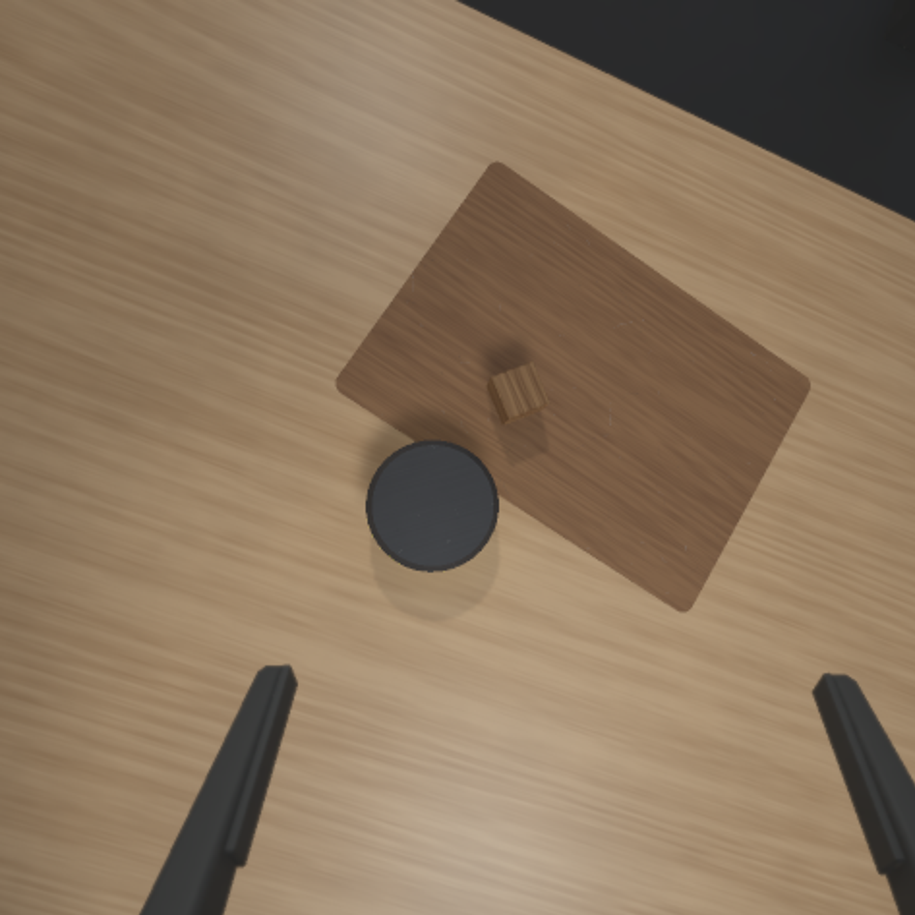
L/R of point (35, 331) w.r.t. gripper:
Left
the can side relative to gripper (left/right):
Left
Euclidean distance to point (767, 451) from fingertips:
15.8 inches
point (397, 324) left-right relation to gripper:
Left
